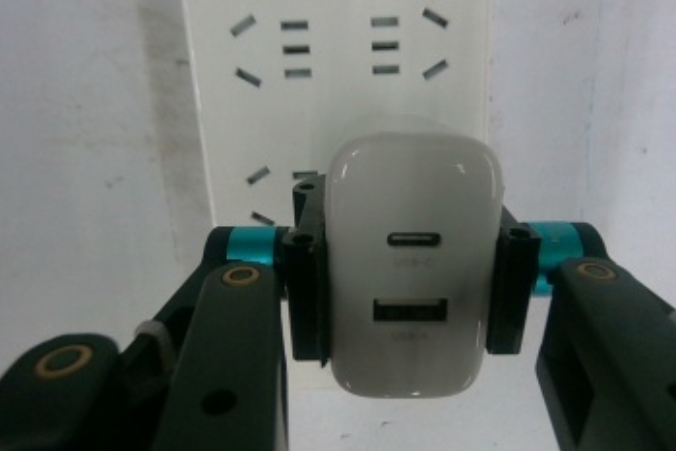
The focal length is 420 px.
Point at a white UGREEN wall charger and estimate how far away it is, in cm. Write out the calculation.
Position in the image: (413, 180)
Edge pixels: (330, 264), (492, 264)
Apparent span = 492 - 330 = 162 px
Real span: about 3.0 cm
Distance = focal length * real span / apparent span = 420 * 3.0 / 162 = 7.8 cm
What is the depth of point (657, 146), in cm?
15.8
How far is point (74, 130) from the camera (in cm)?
15.2
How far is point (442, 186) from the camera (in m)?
0.07
